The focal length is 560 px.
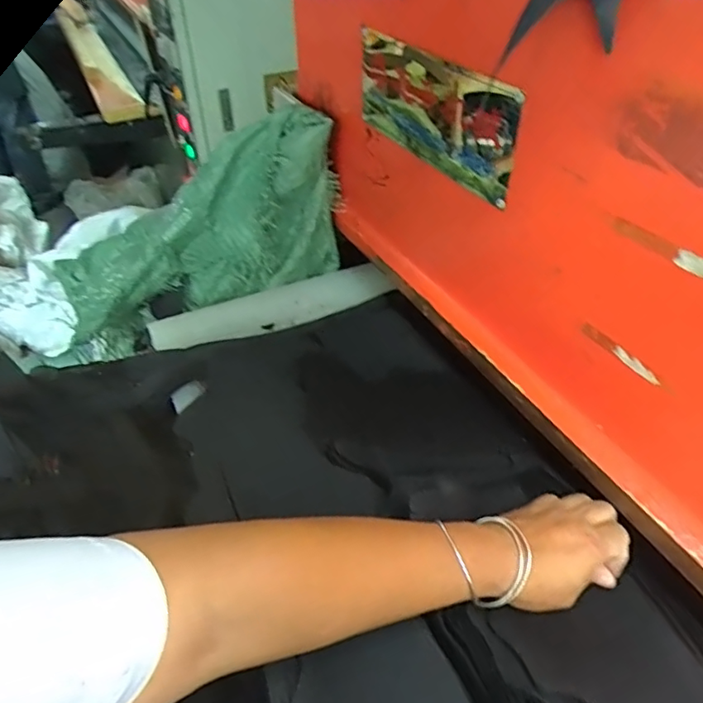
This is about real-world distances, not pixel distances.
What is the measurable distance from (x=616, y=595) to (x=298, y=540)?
0.899 feet

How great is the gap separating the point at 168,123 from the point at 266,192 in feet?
2.468

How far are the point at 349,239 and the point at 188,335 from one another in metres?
0.264

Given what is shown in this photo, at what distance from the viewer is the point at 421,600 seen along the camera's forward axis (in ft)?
1.271

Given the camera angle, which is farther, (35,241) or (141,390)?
(35,241)

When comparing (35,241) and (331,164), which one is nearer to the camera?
(331,164)

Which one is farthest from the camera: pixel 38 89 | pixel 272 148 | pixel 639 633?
pixel 38 89

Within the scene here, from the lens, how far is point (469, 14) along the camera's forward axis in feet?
2.227

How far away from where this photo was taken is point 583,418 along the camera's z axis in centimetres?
49.8

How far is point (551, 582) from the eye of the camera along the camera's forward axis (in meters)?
0.417

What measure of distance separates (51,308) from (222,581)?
1112 mm

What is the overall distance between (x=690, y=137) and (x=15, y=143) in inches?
75.20

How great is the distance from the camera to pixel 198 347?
0.678 meters

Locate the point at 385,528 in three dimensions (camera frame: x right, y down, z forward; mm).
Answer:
(24, 125, 399)

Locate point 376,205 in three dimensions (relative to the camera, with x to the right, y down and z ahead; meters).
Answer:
(0.033, -0.192, 0.739)

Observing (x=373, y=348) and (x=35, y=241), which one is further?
(x=35, y=241)

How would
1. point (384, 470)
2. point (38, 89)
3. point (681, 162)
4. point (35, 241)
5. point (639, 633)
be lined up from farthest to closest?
1. point (38, 89)
2. point (35, 241)
3. point (384, 470)
4. point (639, 633)
5. point (681, 162)

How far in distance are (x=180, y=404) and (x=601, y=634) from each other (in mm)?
451

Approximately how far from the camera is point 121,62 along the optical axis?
68.41 inches

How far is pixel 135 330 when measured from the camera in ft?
2.719

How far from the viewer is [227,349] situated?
68.4cm

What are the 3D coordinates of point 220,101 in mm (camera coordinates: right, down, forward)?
(-260, -497, 1116)

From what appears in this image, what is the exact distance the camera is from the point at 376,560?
1.219ft
